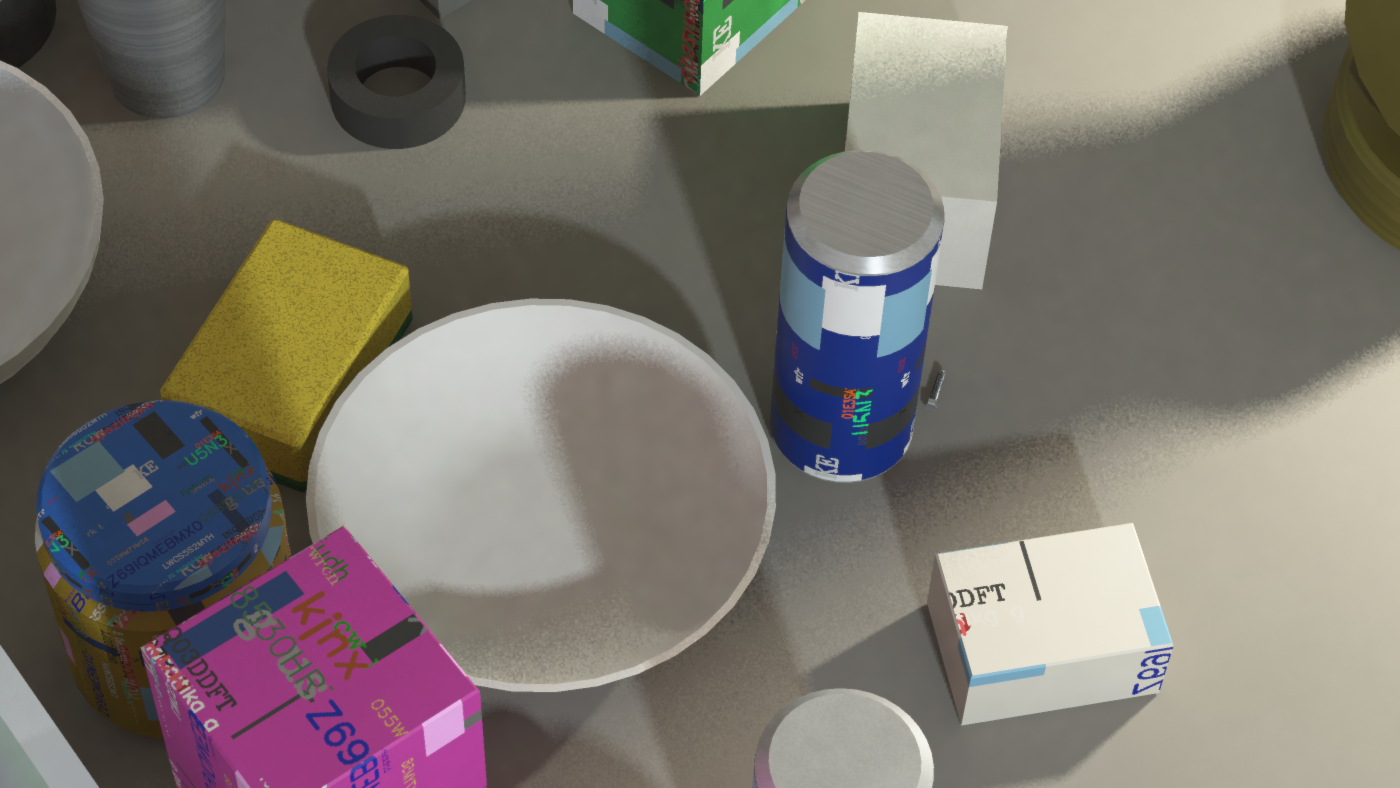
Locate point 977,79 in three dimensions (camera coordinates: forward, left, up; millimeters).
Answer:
(1135, -106, 120)

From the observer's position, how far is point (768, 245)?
45.46 inches

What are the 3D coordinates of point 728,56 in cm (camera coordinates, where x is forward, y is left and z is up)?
(119.7, -1.1, 13.5)

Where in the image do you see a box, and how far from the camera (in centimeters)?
(1048, 623), 102.1 centimeters

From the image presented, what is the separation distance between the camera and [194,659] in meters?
0.814

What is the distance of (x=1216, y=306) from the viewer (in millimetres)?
1143

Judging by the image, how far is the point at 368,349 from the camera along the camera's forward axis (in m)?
1.092

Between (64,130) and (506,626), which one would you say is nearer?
(506,626)

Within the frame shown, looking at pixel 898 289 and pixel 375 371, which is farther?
pixel 375 371

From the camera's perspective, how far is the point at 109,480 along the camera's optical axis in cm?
96.8

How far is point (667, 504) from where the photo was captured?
42.50 inches

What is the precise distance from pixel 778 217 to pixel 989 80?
98mm

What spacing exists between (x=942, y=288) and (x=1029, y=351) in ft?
0.141

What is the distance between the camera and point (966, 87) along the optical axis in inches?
44.58

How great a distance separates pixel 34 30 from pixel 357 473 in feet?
0.849

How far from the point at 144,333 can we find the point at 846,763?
37.7 cm

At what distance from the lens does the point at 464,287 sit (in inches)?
44.86

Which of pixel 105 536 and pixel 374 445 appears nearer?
pixel 105 536
